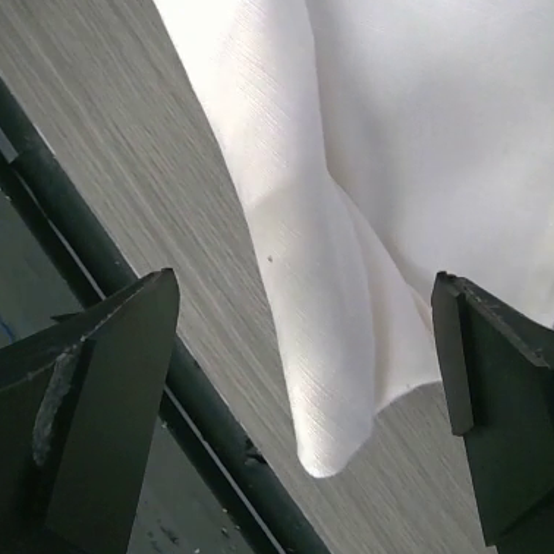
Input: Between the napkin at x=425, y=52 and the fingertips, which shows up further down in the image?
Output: The fingertips.
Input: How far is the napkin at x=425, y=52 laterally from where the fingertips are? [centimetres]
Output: Right by 3.8 cm.
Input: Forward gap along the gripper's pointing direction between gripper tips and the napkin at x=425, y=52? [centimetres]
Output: 8.1 cm.
